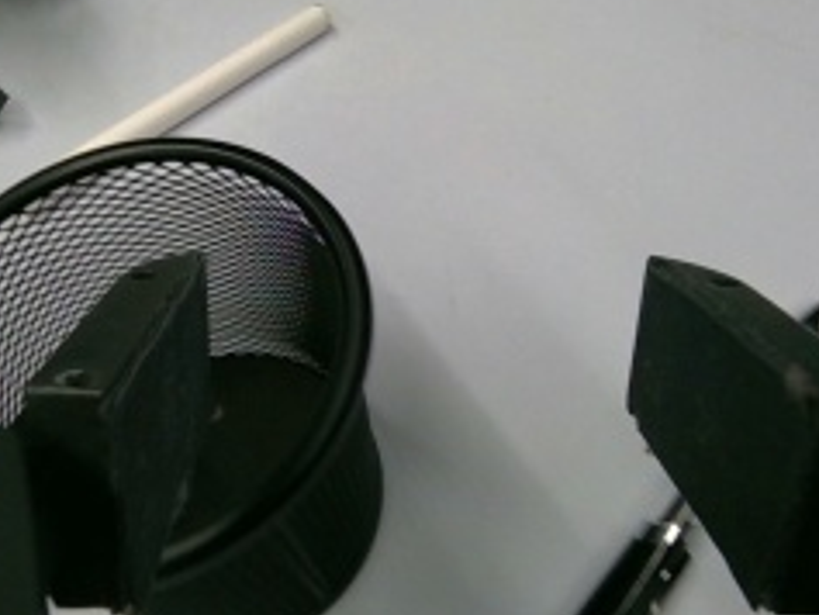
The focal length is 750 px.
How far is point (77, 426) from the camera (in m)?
0.067
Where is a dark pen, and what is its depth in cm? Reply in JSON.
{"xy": [627, 589], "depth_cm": 18.3}
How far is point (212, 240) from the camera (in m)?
0.177
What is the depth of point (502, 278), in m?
0.246
